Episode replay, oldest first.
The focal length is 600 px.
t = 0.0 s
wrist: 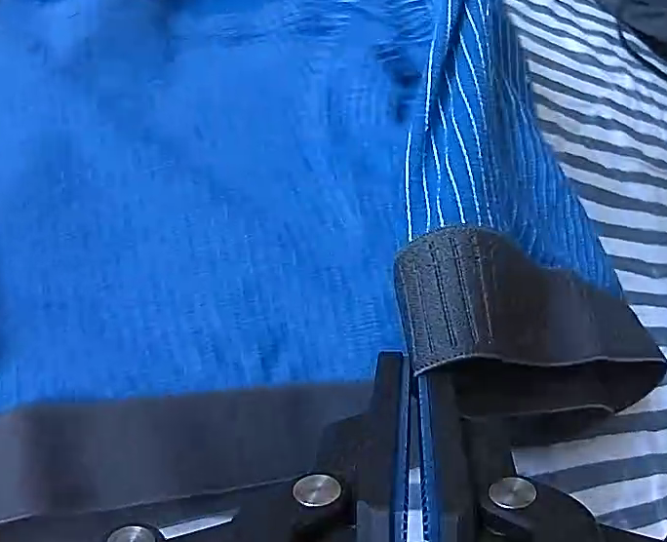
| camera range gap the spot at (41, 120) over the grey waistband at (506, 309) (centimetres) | 5.0 |
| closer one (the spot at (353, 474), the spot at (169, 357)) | spot at (353, 474) |
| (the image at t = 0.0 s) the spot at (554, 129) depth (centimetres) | 32.1 |
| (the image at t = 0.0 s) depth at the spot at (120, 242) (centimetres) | 18.6 |
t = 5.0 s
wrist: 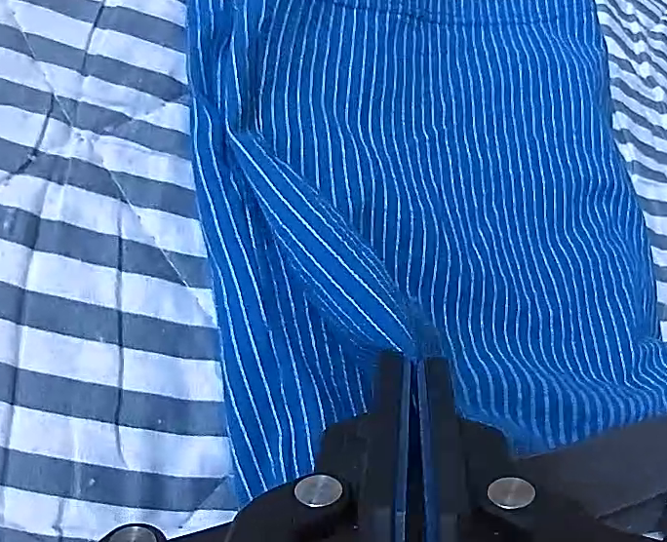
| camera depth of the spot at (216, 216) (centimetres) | 18.0 |
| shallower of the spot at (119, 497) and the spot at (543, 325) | spot at (119, 497) |
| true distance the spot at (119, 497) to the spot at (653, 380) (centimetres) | 20.0 |
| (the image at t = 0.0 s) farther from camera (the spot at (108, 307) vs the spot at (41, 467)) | spot at (108, 307) |
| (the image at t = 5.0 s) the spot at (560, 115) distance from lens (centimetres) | 25.0 |
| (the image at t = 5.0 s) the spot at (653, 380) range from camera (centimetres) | 21.7 |
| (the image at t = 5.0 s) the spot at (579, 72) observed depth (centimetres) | 25.8 |
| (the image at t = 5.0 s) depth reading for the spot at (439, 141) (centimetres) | 22.6 |
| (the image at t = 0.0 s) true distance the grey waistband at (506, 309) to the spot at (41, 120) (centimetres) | 16.6 |
